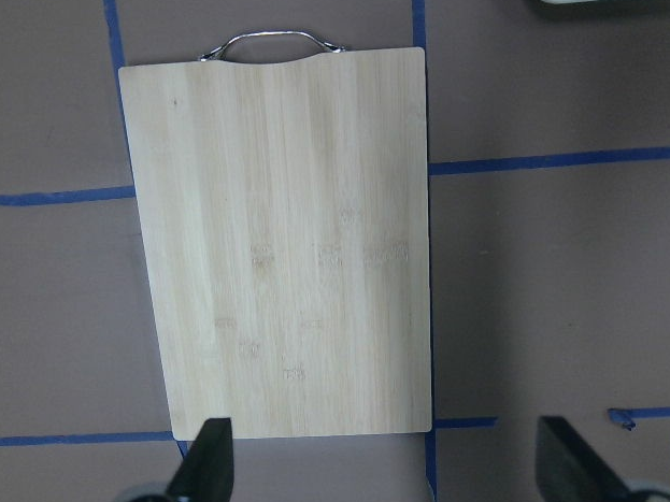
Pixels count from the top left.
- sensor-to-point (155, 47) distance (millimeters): 392
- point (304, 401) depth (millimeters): 453
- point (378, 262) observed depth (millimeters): 419
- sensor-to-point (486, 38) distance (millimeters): 379
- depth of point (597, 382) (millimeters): 447
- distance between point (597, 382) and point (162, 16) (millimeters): 482
